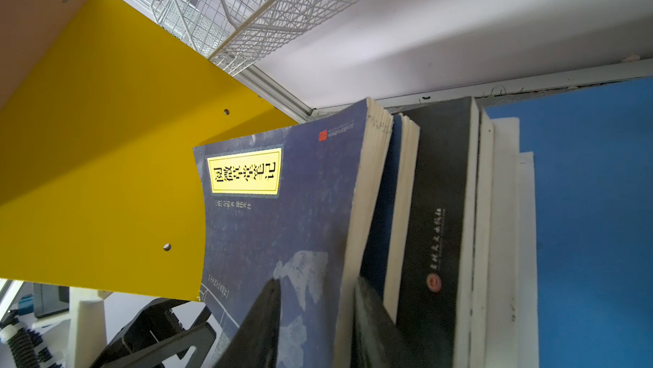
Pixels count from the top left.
Q: To slide the blue board at (591, 132) toward the centre of the photo, which side of it should I push, right or left?
A: right
Q: From the middle of the image, which direction, right or left, should a sideways sweep go so that it meets the blue board at (591, 132) on its way to the border?
A: right
